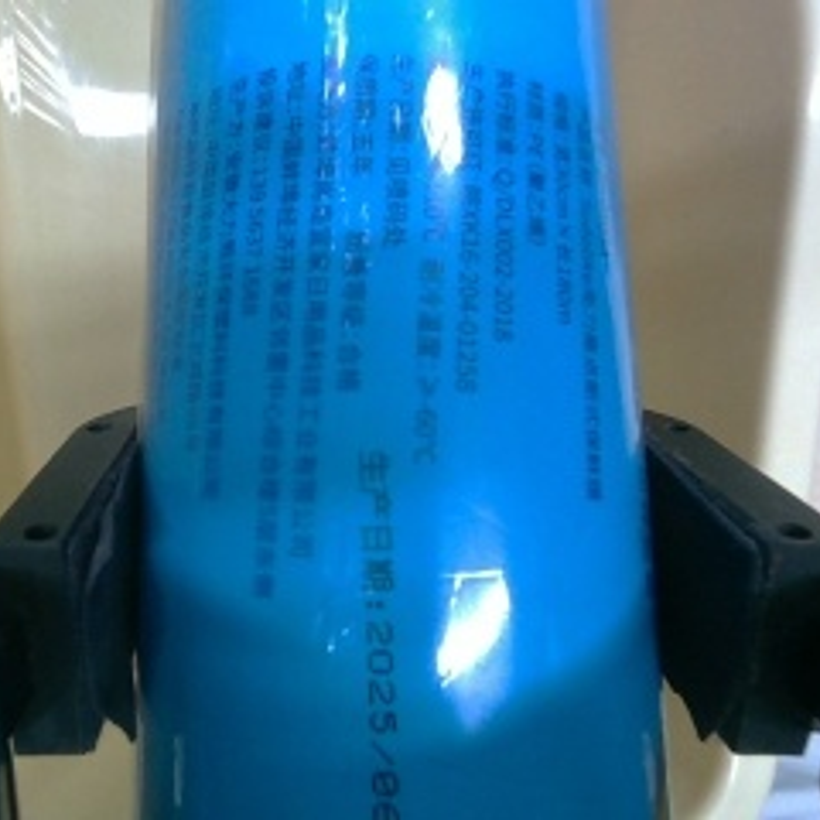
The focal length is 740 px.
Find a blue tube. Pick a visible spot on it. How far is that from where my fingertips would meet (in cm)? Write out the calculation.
Where the fingertips would meet: at (367, 459), depth: about 11.4 cm
Blue tube: at (398, 664), depth: about 6.4 cm
Forward = object depth - fingertip depth = 6.4 - 11.4 = -5.0 cm
Right of the fingertips: about -0.2 cm
Down from the fingertips: about 1.4 cm
Total distance = sqrt(forward^2 + right^2 + down^2) = sqrt((-5.0)^2 + (-0.2)^2 + 1.4^2) = 5.2 cm
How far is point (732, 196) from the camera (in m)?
0.113
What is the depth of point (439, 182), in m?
0.069
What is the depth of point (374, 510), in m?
0.065
